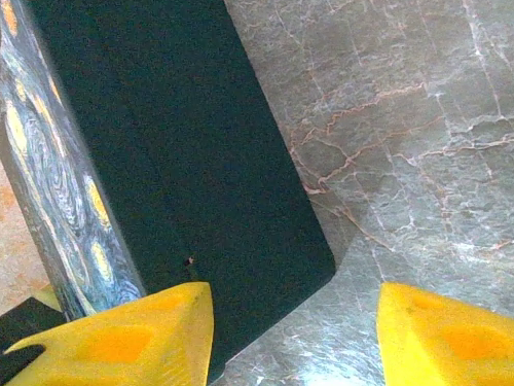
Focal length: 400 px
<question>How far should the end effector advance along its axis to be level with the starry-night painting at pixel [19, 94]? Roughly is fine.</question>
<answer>around 3 inches</answer>
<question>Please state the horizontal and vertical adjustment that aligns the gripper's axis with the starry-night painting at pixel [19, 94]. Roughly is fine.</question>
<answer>left by 4 inches and up by 1 inch</answer>
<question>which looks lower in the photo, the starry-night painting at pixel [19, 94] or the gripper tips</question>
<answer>the gripper tips</answer>
